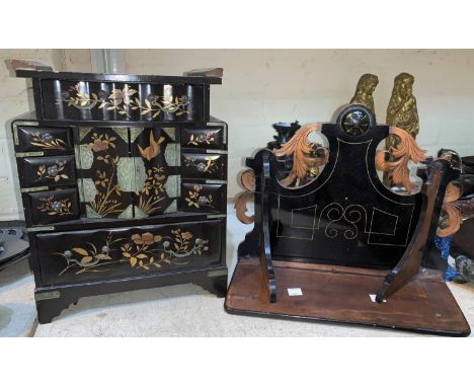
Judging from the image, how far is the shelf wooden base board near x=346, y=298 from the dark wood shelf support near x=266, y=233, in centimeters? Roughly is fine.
18 cm
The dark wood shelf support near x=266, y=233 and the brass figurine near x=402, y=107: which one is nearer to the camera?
the dark wood shelf support
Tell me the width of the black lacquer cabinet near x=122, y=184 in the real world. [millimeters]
339 mm
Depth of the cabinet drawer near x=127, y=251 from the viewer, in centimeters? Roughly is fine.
97 cm
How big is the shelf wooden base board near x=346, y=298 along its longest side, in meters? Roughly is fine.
0.40 m
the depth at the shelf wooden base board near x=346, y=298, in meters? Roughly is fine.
1.02 m
